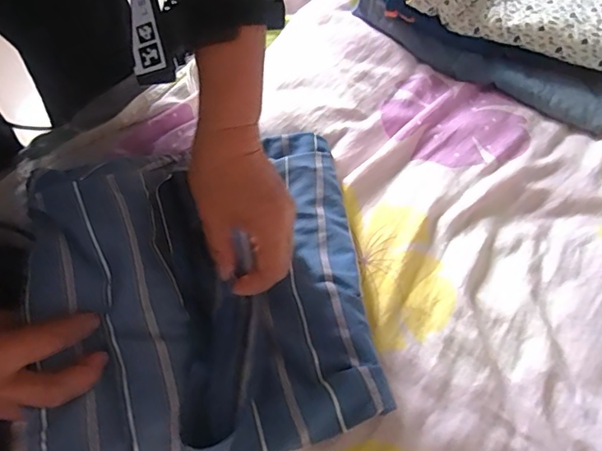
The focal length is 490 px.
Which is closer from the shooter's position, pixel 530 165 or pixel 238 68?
pixel 238 68

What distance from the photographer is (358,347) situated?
39.1cm

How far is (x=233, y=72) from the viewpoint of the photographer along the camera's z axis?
328 millimetres

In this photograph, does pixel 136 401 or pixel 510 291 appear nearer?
pixel 136 401

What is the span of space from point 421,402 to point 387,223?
0.157m

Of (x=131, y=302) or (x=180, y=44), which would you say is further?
(x=131, y=302)

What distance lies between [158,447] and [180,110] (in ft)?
1.163

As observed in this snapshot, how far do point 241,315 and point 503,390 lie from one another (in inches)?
8.71

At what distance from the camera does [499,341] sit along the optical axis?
439 millimetres

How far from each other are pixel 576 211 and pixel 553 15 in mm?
223

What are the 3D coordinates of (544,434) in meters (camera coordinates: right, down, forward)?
(0.183, 0.158, 0.403)

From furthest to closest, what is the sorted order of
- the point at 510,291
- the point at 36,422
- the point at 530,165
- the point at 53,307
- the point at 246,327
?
the point at 530,165
the point at 510,291
the point at 246,327
the point at 53,307
the point at 36,422

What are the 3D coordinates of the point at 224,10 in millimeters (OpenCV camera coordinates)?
(-51, -140, 307)

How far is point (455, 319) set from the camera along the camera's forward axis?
43.2 cm

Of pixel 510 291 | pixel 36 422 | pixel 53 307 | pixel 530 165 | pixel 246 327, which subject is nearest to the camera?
pixel 36 422

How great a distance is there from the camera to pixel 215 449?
33.9cm

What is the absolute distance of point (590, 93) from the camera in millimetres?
570

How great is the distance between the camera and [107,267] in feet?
1.227

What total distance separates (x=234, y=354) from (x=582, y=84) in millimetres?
490

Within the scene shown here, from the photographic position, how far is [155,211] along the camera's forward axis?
0.422 metres

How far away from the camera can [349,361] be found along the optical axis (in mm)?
388

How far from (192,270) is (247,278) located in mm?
68

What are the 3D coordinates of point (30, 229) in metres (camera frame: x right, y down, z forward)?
(-0.278, 0.004, 0.478)
